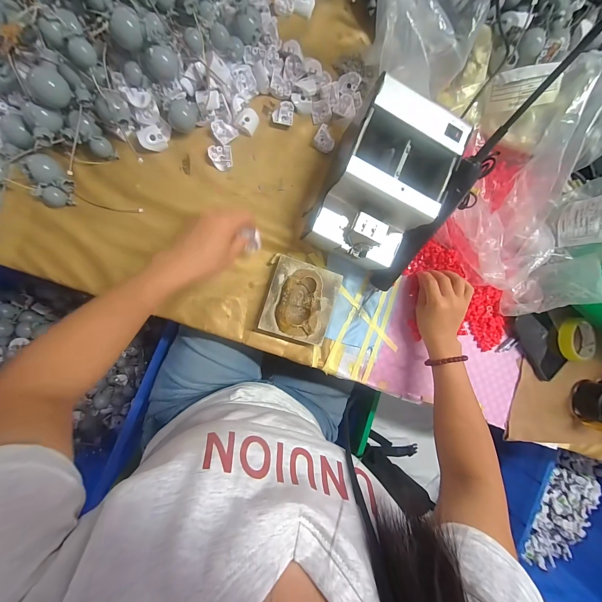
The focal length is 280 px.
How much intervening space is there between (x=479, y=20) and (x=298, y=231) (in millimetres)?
305

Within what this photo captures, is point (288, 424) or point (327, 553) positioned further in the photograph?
point (288, 424)

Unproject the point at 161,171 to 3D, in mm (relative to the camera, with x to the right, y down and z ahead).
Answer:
(-199, -185, 396)

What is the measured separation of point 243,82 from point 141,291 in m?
0.341

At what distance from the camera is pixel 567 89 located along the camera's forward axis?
0.398m

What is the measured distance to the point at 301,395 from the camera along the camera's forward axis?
56.9 centimetres

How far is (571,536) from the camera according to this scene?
1028mm

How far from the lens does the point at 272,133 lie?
1.402 ft

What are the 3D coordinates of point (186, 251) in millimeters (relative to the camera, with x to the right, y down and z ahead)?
(-122, -53, 297)

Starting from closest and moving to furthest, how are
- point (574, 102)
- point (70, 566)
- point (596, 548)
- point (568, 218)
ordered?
point (70, 566) → point (574, 102) → point (568, 218) → point (596, 548)

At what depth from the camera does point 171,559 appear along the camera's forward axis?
0.160 meters

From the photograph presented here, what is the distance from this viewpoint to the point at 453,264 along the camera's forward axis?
0.480 meters

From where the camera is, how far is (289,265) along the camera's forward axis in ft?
1.368

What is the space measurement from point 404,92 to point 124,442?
73.5 centimetres

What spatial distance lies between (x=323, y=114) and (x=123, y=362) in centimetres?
69.6

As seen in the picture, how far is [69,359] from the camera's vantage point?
0.840 ft

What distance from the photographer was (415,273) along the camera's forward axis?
47.7 centimetres

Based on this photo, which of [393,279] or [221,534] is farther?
[393,279]

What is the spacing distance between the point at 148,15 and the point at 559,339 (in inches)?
33.01

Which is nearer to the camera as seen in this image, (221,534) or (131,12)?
(221,534)

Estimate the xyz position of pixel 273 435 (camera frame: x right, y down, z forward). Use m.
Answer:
(-0.027, 0.130, 0.269)

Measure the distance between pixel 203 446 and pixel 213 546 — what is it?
0.234 ft

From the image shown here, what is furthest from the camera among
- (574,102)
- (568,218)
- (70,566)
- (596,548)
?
(596,548)
